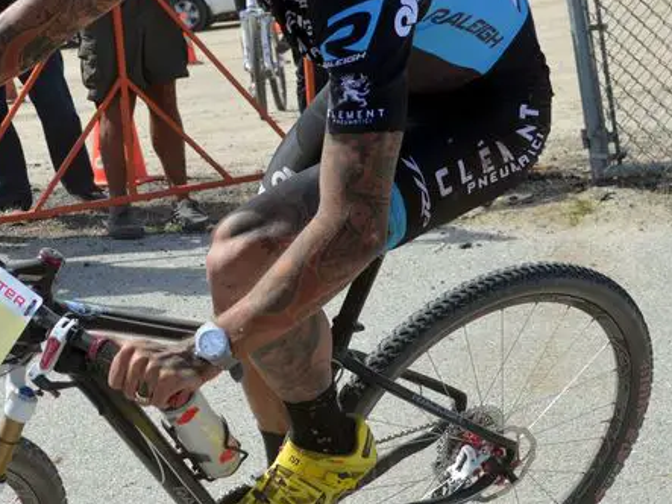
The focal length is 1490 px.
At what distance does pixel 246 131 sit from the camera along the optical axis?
11.2m

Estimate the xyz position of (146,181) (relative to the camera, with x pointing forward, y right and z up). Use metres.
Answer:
(8.82, -1.13, 0.42)

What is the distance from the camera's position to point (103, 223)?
26.9 feet

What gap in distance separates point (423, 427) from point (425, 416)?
0.03 meters

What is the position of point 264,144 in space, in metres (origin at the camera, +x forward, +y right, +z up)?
(10.33, -0.49, 0.74)

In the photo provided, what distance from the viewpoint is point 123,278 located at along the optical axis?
7.12m

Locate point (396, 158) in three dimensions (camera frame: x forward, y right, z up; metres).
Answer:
(2.93, 0.12, 0.18)

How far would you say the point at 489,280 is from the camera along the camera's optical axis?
12.2 ft

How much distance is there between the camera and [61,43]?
3.48 meters

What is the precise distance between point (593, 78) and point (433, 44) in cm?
449

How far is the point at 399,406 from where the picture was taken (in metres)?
3.67

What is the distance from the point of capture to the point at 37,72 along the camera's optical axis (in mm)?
7698

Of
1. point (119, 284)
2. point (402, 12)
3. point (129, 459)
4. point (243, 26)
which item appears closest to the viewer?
point (402, 12)

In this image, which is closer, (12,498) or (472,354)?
(12,498)

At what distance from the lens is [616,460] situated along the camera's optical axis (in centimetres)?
412

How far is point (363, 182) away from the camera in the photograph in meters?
2.86

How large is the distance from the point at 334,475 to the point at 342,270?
711mm

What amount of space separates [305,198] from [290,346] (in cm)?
32

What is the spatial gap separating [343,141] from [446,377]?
106 cm

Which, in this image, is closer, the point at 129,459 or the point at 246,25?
the point at 129,459

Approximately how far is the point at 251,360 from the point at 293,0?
787 mm

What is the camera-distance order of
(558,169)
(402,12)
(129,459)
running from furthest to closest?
(558,169) > (129,459) > (402,12)

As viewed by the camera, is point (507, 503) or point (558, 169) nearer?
point (507, 503)
